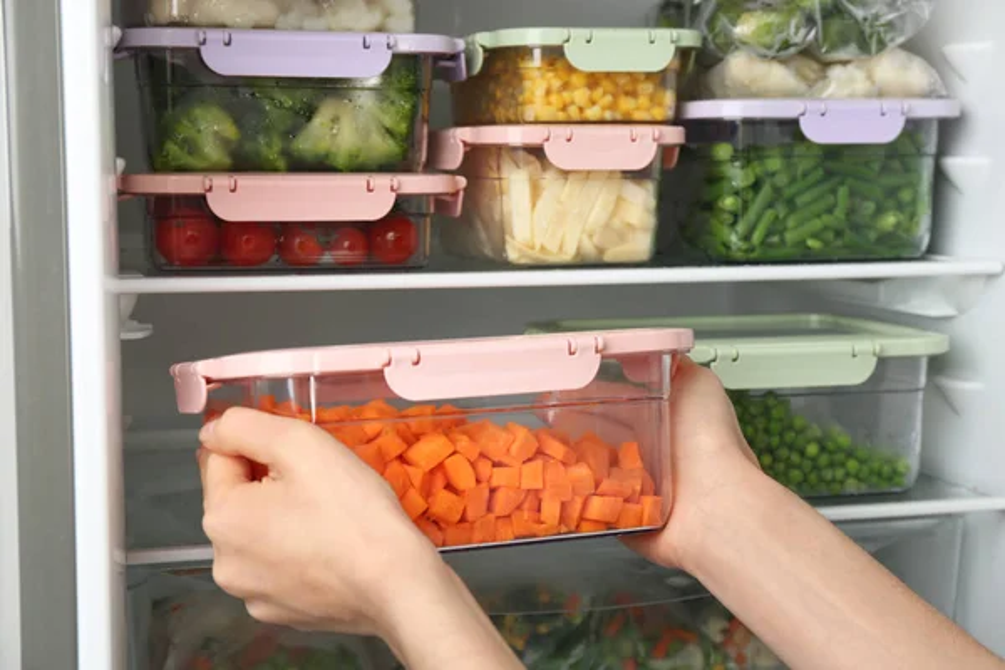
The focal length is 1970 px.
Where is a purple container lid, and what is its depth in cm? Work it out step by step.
Location: (300, 52)
Edge pixels: (119, 42), (461, 59)
Size in pixels = sqrt((461 - 119)**2 + (59 - 42)**2) = 342 px
Actual size ~ 15.9 cm
Distance from the camera = focal length * actual size / size in pixels = 1970 * 15.9 / 342 = 91.6 cm
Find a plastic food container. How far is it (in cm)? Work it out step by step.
Location: (483, 426)
Edge pixels: (176, 386), (669, 451)
Size in pixels = sqrt((669 - 176)**2 + (451 - 386)**2) = 497 px
Actual size ~ 20.5 cm
Distance from the camera = focal length * actual size / size in pixels = 1970 * 20.5 / 497 = 81.3 cm
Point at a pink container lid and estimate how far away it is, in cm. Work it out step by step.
Location: (438, 364)
Edge pixels: (171, 374), (689, 349)
Size in pixels = sqrt((689 - 171)**2 + (374 - 349)**2) = 519 px
Actual size ~ 21.3 cm
Distance from the camera = focal length * actual size / size in pixels = 1970 * 21.3 / 519 = 80.8 cm
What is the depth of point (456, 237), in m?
1.030
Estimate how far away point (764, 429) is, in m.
1.005
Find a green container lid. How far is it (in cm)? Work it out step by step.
Location: (783, 345)
Edge pixels: (528, 329), (943, 352)
Size in pixels = sqrt((943 - 528)**2 + (352 - 329)**2) = 416 px
Actual size ~ 21.1 cm
Distance from the camera = focal length * actual size / size in pixels = 1970 * 21.1 / 416 = 99.9 cm
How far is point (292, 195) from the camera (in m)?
0.919
